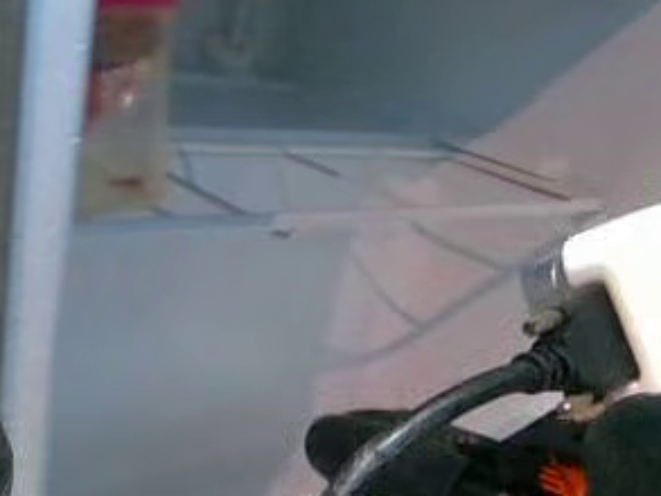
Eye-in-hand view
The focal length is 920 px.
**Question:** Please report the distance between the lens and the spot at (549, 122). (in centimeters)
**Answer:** About 49.2 cm.

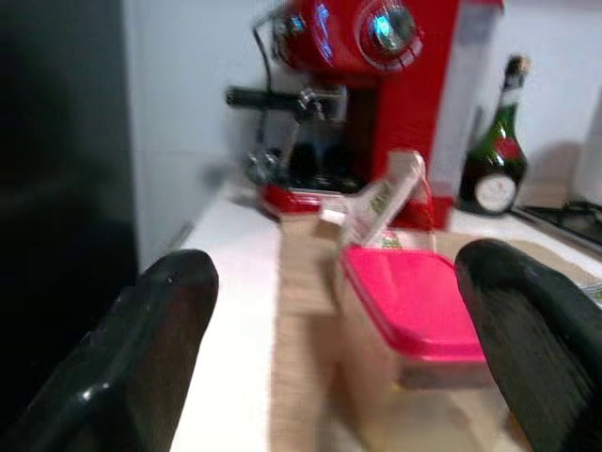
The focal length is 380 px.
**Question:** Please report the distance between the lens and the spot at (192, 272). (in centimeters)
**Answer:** About 8.5 cm.

